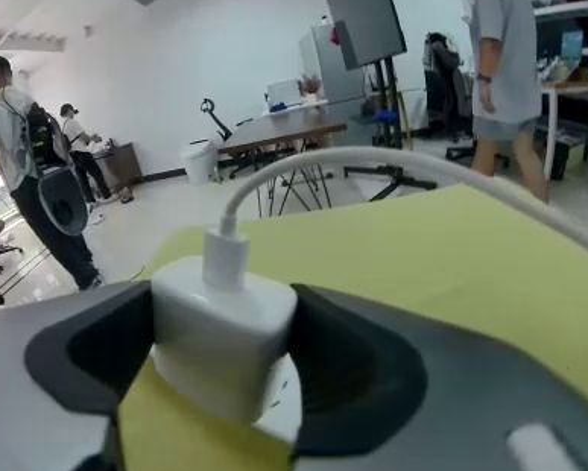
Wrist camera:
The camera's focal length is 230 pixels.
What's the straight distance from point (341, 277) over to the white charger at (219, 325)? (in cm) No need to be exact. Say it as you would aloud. twenty-one centimetres
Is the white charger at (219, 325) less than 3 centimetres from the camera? no
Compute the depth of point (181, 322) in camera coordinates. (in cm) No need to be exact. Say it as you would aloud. seven centimetres
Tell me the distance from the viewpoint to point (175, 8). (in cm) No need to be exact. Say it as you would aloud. one hundred eighty centimetres
